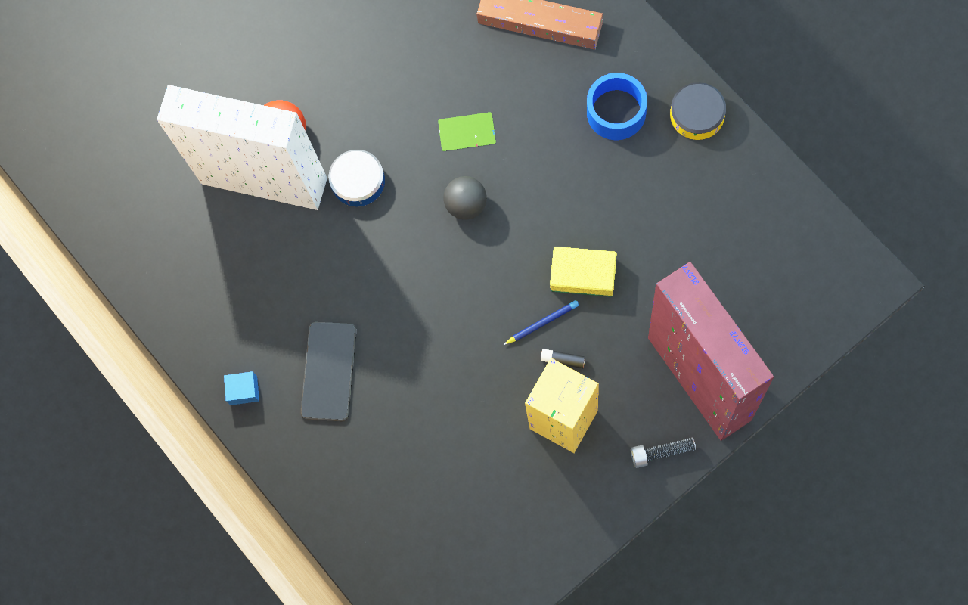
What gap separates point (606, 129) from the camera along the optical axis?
8.031 ft

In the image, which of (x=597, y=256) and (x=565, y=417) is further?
(x=597, y=256)

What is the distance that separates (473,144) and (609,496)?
0.59m

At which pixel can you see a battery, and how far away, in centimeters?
(563, 358), 237.5 centimeters

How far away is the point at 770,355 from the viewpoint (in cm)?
237.5

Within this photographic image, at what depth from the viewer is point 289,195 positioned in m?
2.44

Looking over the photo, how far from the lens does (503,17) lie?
251.0 cm

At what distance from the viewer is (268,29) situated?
2570 mm

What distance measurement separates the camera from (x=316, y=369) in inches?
94.70

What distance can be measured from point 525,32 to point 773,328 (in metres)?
0.62

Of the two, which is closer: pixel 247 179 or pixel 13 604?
pixel 247 179

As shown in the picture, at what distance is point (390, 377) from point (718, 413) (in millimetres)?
502

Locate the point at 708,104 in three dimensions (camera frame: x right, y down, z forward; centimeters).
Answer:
(34.7, -30.6, 245.0)

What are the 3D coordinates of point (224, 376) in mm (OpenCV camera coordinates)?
(-390, 112, 2387)

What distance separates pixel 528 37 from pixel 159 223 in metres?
0.66

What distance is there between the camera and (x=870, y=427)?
321.3 cm

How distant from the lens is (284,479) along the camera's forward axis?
237.2 cm

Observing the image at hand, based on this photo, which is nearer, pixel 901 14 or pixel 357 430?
pixel 357 430
